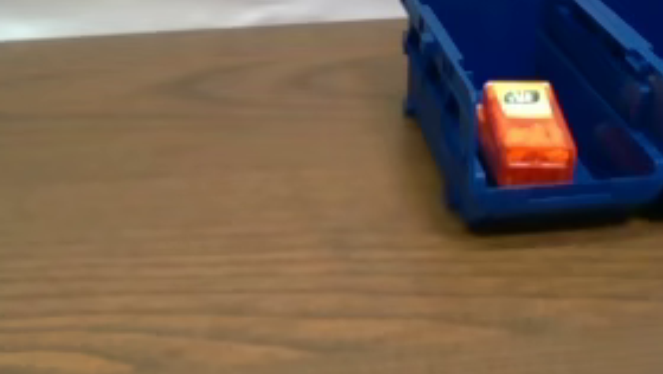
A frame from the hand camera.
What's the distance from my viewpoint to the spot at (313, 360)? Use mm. Roughly 331 mm.
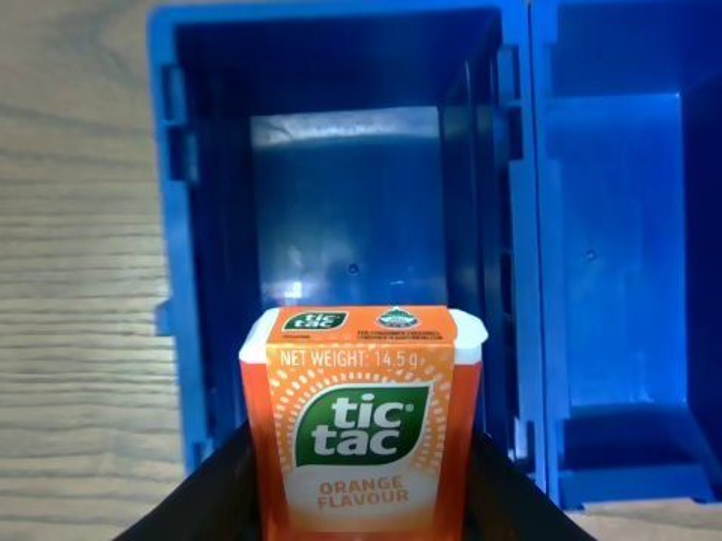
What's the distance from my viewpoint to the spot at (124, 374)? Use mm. Roughly 213 mm.
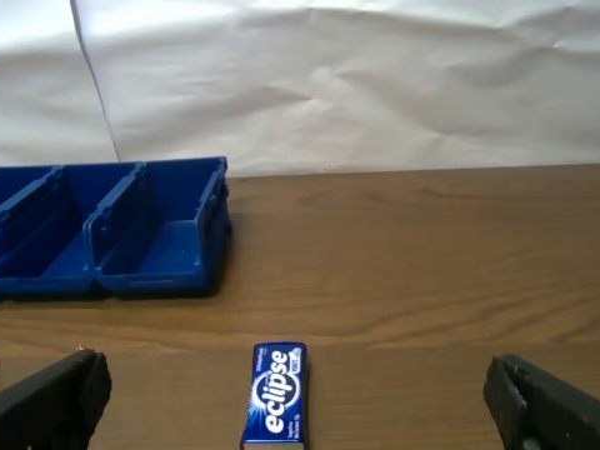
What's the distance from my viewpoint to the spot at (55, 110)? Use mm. Roughly 570 mm.
